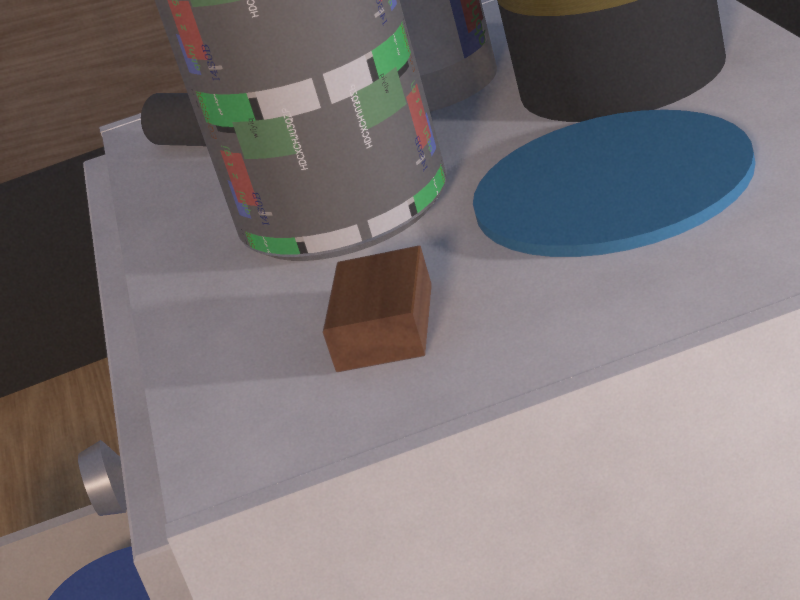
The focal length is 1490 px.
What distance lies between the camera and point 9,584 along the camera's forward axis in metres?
0.711

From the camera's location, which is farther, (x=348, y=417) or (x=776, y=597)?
(x=776, y=597)

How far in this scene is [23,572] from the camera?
2.330ft

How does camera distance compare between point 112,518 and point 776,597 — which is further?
point 112,518

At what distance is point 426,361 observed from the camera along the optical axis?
0.411 metres

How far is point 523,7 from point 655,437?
18.2cm

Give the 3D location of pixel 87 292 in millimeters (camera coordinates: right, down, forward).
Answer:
(-222, -5, 1056)

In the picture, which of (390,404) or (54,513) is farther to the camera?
(54,513)

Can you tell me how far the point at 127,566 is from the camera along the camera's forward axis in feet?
2.181

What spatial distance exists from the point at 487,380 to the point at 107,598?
12.37 inches

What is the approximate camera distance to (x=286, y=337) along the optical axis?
44.3 cm

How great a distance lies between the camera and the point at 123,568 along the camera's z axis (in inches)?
26.15

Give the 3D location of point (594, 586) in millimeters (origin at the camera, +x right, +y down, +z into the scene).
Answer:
(54, 79, 409)

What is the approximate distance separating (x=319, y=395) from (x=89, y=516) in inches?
12.96

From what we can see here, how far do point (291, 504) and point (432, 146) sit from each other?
0.156 m

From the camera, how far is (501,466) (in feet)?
1.262

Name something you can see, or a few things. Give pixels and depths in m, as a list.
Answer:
- block (378, 309): 0.413 m

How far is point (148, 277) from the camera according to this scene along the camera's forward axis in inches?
19.84
